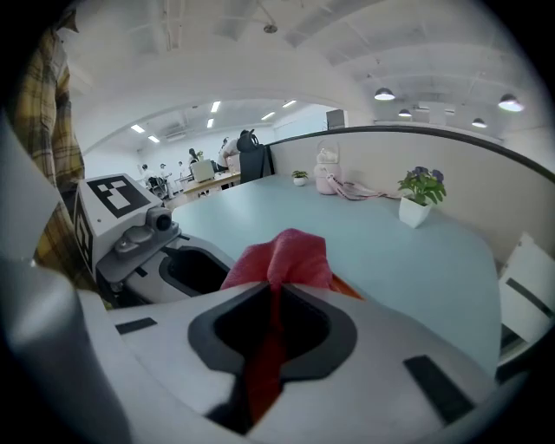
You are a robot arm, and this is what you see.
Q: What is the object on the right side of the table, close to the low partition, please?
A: A potted plant with purple flowers
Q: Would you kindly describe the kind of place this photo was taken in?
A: It looks like a bright, open indoor workspace with white walls and a white ceiling.
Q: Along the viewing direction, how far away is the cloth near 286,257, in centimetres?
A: 11.6 cm
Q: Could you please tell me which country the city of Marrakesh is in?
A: Morocco
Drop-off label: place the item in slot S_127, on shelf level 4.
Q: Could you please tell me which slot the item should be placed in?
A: The item should be placed in slot S_127.
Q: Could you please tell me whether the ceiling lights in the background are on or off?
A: They are on.
